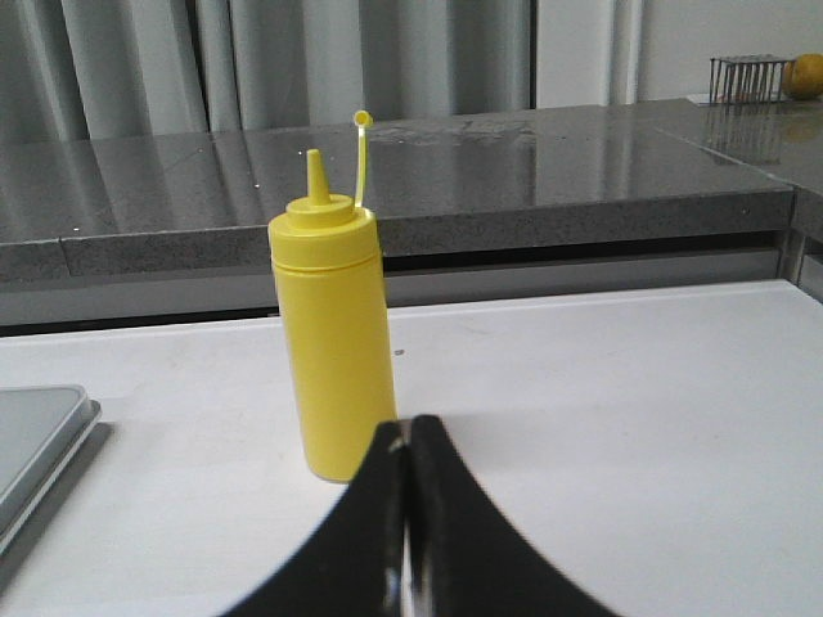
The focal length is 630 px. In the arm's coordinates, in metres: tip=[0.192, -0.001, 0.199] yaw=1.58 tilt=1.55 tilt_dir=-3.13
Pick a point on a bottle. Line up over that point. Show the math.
Bottle: at (332, 334)
Going straight down, the gripper lands: below the image
Gap right in the image ~ -0.053 m
Gap up in the image ~ 0.222 m
Image right, in the arm's axes = (cos(yaw), sin(yaw)) = (cos(1.58), sin(1.58)) = (-0.009, 1.000)
Image up, in the arm's axes = (-sin(yaw), cos(yaw)) = (-1.000, -0.009)
Move = gap right * image right + gap up * image up = -0.053 * (-0.009, 1.000) + 0.222 * (-1.000, -0.009) = (-0.222, -0.055) m
Target = tip + move = (0.192, -0.001) + (-0.222, -0.055) = (-0.030, -0.056) m
Distance to move = sqrt((-0.222)**2 + (-0.055)**2) = 0.229 m
Lined up before moving (within 0.02 m)? 0.229 >= 0.02, so no
